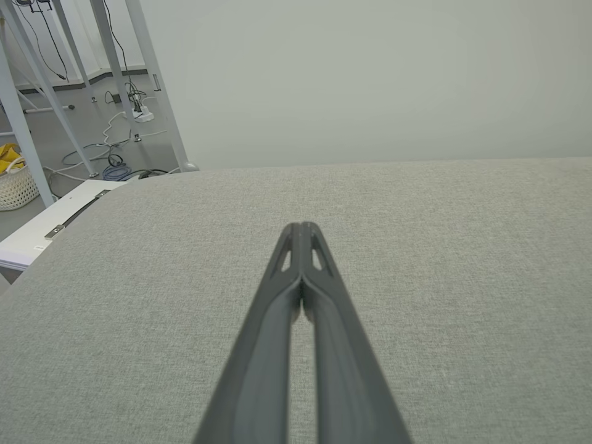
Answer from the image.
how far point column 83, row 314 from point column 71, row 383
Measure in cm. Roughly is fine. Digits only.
7
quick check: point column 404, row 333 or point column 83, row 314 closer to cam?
point column 404, row 333
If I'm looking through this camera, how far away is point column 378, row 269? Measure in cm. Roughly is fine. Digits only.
28
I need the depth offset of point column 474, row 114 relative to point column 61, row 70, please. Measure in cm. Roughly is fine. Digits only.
-164
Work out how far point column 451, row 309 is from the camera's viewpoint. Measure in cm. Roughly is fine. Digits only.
24
